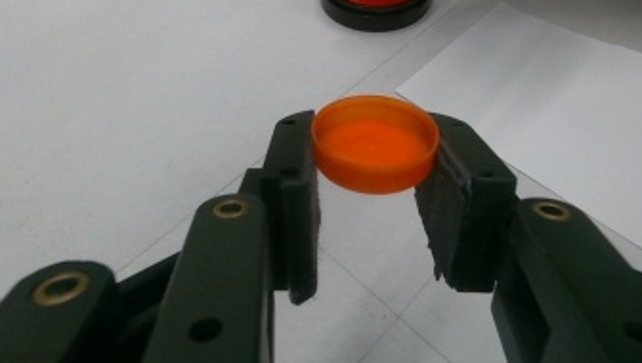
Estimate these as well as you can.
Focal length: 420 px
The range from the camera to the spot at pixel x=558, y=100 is 8 inches.
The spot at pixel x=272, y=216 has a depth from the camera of 3 inches.
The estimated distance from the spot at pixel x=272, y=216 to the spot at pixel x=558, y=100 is 7 inches.
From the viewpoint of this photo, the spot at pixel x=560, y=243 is 3 inches away.
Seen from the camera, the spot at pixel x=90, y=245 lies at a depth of 7 inches.
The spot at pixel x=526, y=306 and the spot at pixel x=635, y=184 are 6 inches apart.
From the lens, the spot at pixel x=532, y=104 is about 8 inches away.
